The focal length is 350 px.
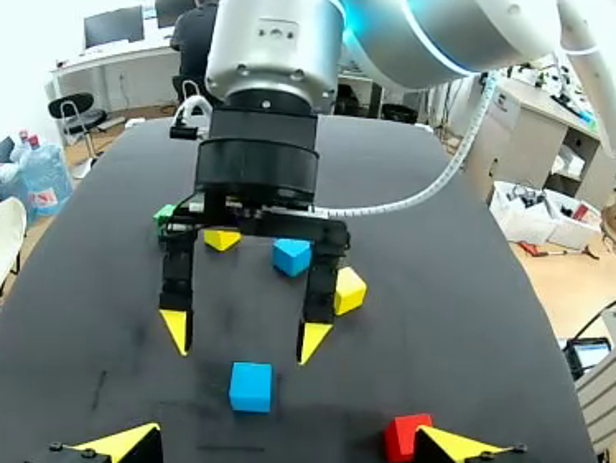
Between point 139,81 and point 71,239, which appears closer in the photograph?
point 71,239

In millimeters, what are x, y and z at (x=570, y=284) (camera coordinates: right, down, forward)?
(1509, 205, 1558)

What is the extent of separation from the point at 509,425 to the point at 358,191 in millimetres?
368

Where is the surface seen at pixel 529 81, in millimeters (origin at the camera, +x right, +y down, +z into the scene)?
(1857, -1382, 2322)

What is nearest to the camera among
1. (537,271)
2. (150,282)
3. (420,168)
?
(150,282)

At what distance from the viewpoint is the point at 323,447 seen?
0.754 ft

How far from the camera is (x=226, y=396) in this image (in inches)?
10.13

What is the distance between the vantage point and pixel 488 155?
1902 millimetres

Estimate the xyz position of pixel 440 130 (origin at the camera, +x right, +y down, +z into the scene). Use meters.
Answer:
(1.048, -0.840, 2.567)

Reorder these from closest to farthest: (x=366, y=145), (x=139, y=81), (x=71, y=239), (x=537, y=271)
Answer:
(x=71, y=239) < (x=366, y=145) < (x=537, y=271) < (x=139, y=81)

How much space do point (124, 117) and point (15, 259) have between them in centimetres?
219.9

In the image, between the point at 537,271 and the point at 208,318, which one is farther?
the point at 537,271

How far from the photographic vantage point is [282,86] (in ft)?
0.72

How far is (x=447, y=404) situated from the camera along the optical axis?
0.868ft

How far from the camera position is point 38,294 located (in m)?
0.32

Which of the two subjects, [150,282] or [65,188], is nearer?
[150,282]

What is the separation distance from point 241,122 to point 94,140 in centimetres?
281.0

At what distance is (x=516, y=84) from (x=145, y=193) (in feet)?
8.23

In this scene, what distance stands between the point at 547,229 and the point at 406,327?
1.91m

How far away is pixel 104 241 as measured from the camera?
0.40 metres

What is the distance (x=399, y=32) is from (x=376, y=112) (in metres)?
2.75

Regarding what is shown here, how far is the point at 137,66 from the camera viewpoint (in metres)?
2.67

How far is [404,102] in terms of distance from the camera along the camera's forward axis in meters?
2.88
